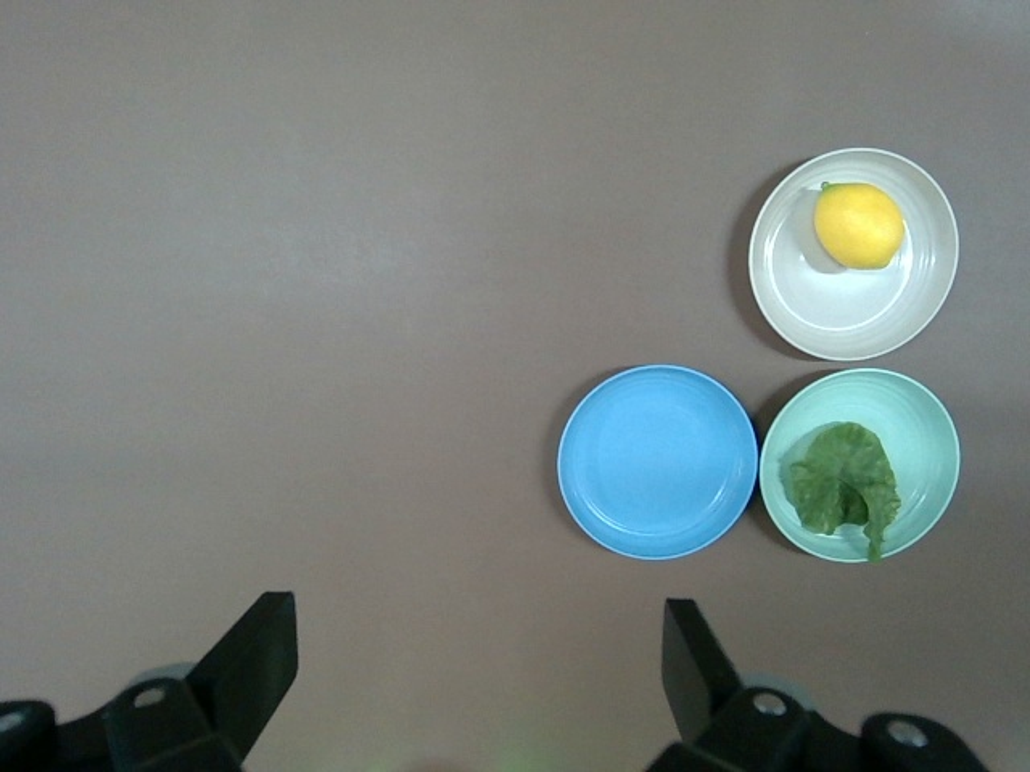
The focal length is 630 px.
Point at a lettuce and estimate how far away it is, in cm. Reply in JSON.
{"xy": [842, 483], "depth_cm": 62.9}
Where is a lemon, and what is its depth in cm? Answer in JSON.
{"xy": [860, 224], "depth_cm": 54.3}
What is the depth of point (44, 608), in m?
0.67
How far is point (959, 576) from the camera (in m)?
0.65
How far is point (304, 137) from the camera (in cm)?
60.1
